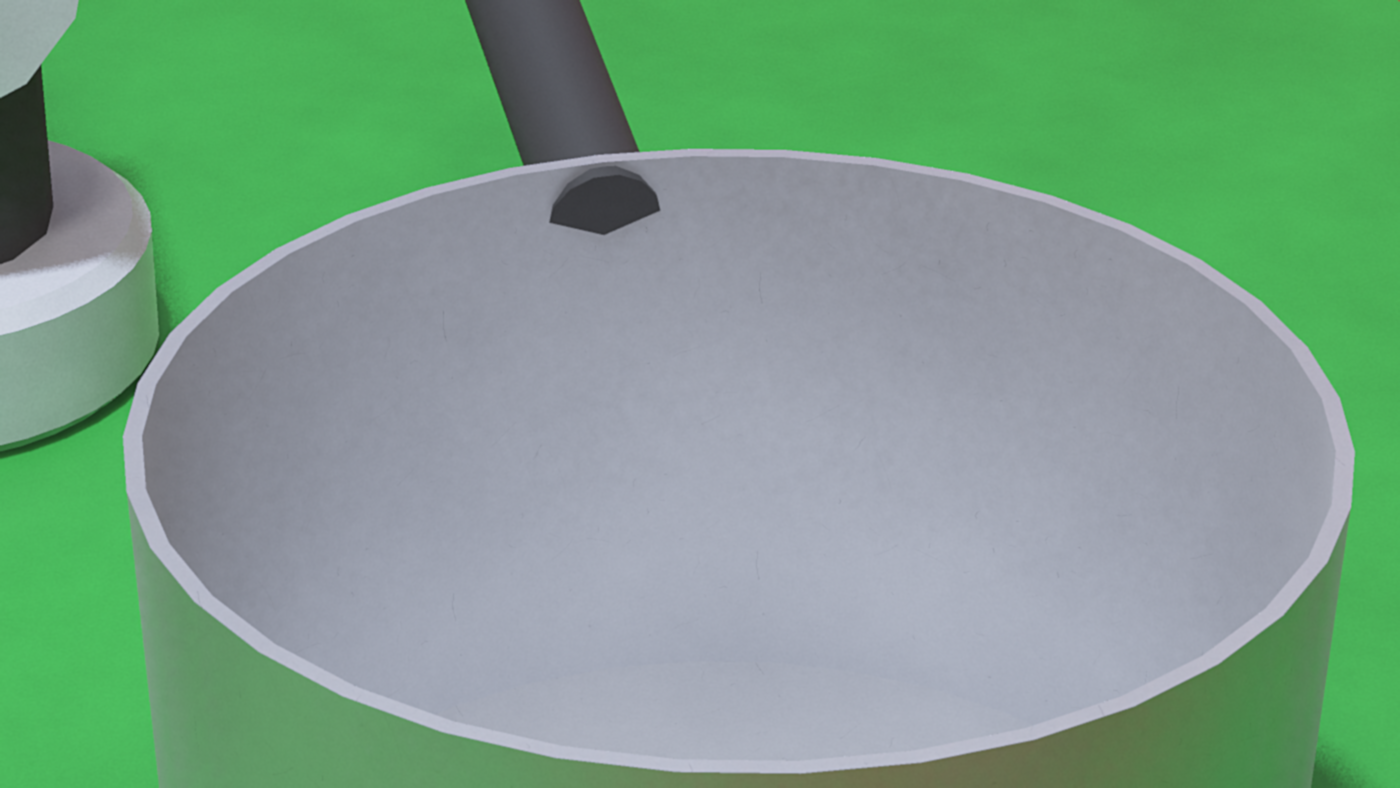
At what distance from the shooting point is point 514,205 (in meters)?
0.692

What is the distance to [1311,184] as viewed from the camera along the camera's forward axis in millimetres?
947

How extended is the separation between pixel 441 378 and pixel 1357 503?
0.732 ft

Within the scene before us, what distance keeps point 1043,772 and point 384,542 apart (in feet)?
0.663

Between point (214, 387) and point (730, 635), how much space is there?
14.2cm

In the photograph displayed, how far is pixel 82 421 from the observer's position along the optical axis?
83.8cm

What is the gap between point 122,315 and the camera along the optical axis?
0.835m

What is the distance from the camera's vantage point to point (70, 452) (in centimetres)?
82.6

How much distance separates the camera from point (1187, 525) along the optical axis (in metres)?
0.679

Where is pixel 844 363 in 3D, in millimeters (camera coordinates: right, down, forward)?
(28, -6, 715)

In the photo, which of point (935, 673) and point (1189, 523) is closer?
point (1189, 523)

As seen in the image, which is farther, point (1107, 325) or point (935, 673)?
point (935, 673)

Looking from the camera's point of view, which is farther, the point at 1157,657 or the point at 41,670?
the point at 41,670

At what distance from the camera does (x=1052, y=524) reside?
70.9cm

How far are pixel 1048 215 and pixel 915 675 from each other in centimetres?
10.9

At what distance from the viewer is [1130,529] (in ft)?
2.277

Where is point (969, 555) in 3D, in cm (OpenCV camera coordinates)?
(5.2, 3.1, 72.4)

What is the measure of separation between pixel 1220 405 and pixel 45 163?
0.994ft

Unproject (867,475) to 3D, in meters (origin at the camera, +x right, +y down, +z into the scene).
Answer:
(0.032, 0.016, 0.725)

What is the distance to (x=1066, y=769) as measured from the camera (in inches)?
21.29
